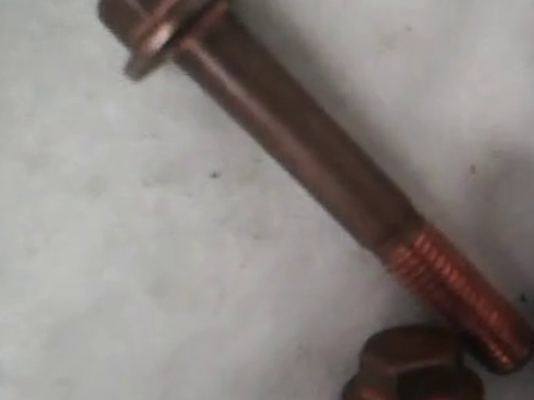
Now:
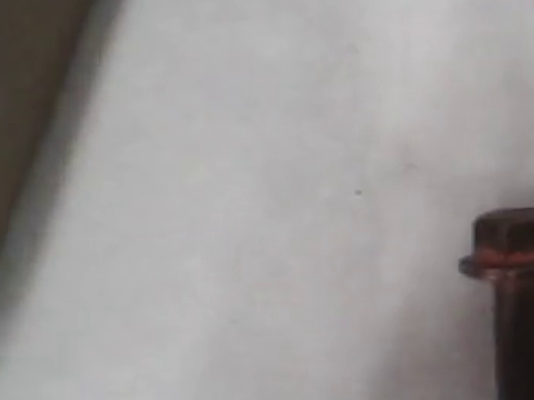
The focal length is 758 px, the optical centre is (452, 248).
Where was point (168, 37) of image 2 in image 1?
out of view
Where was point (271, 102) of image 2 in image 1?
out of view
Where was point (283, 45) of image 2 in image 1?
out of view
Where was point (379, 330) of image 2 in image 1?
out of view
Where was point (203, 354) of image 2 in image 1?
out of view
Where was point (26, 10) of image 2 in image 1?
out of view
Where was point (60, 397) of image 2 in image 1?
out of view
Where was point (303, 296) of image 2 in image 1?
out of view
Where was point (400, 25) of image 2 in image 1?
out of view
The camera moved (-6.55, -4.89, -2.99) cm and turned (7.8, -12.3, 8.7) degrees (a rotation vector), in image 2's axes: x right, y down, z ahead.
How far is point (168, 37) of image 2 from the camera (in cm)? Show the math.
Same point in image 1: out of view, so can't triangulate
Estimated depth ≈ 13.7 cm
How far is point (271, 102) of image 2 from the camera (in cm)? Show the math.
Same point in image 1: out of view, so can't triangulate
Estimated depth ≈ 13.8 cm
